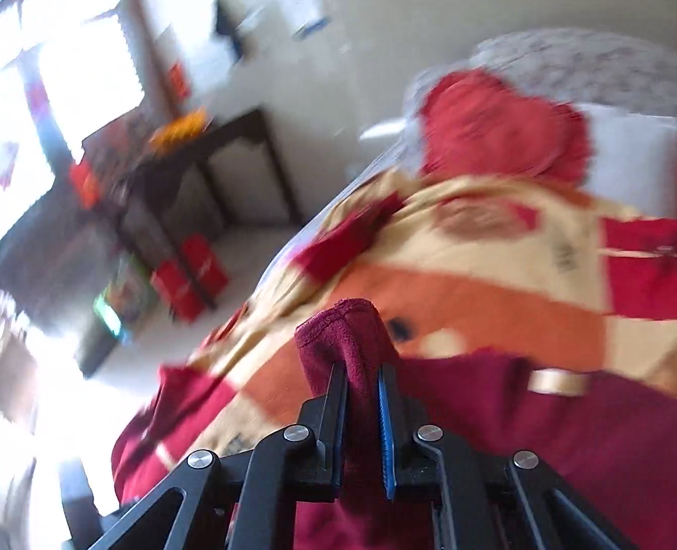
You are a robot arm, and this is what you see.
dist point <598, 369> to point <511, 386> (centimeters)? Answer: ~8.4 centimetres
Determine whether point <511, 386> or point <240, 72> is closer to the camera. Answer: Going with point <511, 386>.
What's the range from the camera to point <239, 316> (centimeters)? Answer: The depth is 47.2 centimetres.
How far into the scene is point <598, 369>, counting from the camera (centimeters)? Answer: Roughly 18.8 centimetres.
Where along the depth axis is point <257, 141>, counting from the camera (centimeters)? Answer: Its depth is about 158.7 centimetres.
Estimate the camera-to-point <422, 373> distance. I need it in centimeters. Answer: Somewhere near 27.6 centimetres.
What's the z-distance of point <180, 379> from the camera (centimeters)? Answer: Depth: 38.2 centimetres.
